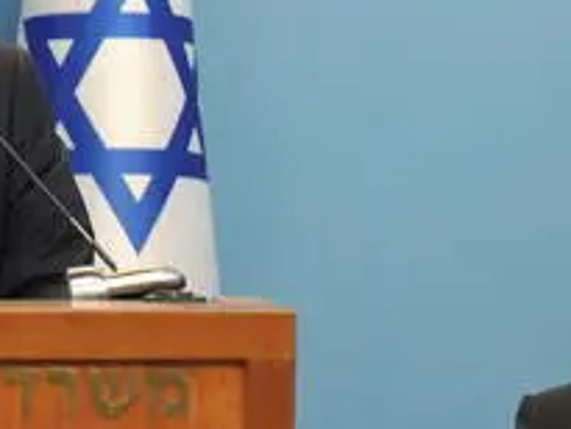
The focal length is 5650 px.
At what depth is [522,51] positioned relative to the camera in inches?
454

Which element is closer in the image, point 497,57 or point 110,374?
point 110,374

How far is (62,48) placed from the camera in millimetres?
10439

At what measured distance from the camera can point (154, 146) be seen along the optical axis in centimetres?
1038

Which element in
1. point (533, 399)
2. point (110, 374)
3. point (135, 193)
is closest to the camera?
point (110, 374)

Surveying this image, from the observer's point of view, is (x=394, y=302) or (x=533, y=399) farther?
(x=394, y=302)

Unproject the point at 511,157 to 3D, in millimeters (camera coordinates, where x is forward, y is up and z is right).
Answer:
(11544, 117, 461)

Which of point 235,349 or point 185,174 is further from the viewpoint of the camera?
point 185,174

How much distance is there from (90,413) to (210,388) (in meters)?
0.12

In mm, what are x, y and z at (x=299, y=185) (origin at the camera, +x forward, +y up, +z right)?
(11391, 59, 28)

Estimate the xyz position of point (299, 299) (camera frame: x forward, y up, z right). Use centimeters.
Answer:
(1138, -17, 3)

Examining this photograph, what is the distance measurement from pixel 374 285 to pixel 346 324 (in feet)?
0.32

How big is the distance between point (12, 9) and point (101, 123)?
0.90 meters

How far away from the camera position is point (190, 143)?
10.5m

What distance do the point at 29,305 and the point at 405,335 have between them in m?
6.36

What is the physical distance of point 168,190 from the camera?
34.0 feet

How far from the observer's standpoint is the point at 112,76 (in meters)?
10.4

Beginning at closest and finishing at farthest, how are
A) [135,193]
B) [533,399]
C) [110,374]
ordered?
1. [110,374]
2. [533,399]
3. [135,193]

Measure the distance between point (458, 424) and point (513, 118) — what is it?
64cm

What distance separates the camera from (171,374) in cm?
513

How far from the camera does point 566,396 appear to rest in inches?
336

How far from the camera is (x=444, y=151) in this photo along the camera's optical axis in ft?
37.7

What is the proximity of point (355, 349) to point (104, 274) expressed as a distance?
581cm
